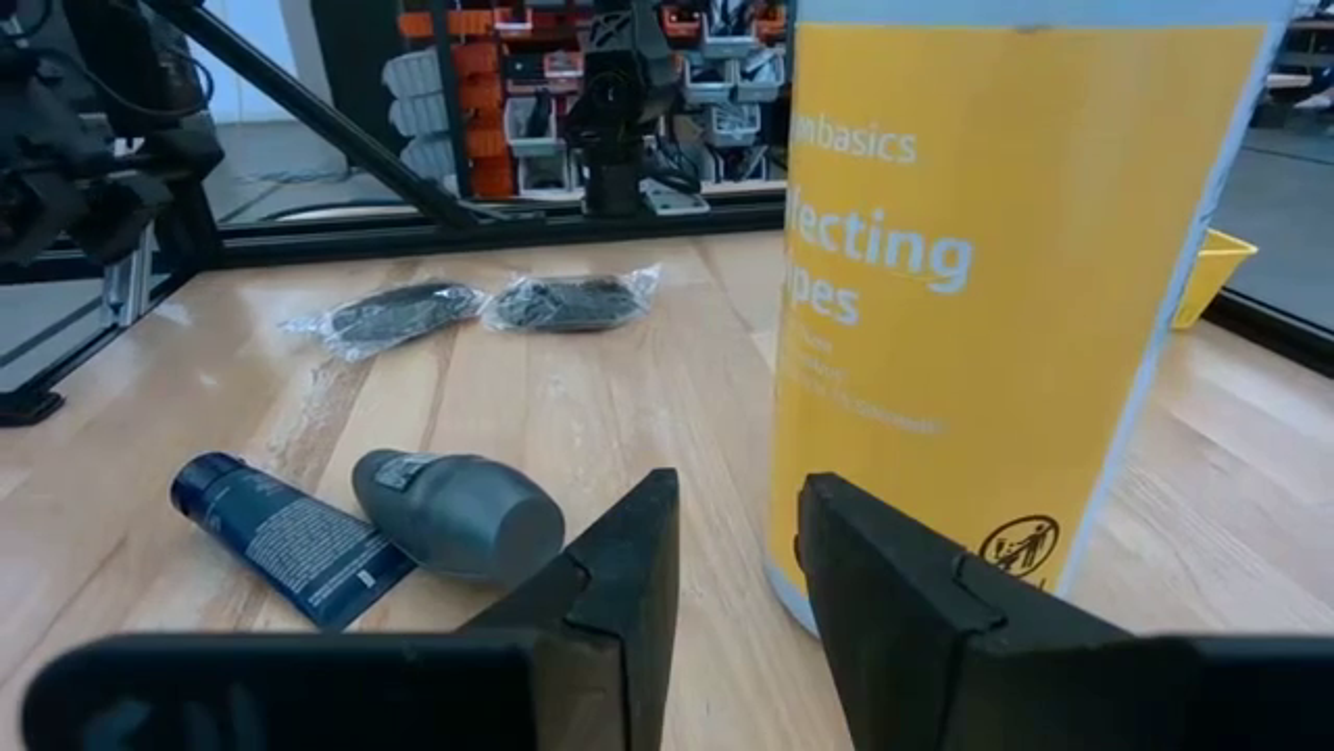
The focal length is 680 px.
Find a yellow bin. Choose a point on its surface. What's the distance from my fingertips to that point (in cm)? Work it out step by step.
Where the fingertips would meet: pixel (736, 495), depth: about 10.9 cm
Yellow bin: pixel (1224, 251), depth: about 39.4 cm
Forward = object depth - fingertip depth = 39.4 - 10.9 = 28.5 cm
Right of the fingertips: about 31.5 cm
Down from the fingertips: about -9.4 cm
Distance = sqrt(forward^2 + right^2 + down^2) = sqrt(28.5^2 + 31.5^2 + (-9.4)^2) = 43.5 cm
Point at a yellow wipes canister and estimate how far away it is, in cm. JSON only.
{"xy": [1016, 128], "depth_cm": 13.6}
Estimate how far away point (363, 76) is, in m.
2.959
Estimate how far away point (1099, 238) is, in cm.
14.4
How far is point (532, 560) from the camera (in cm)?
23.9
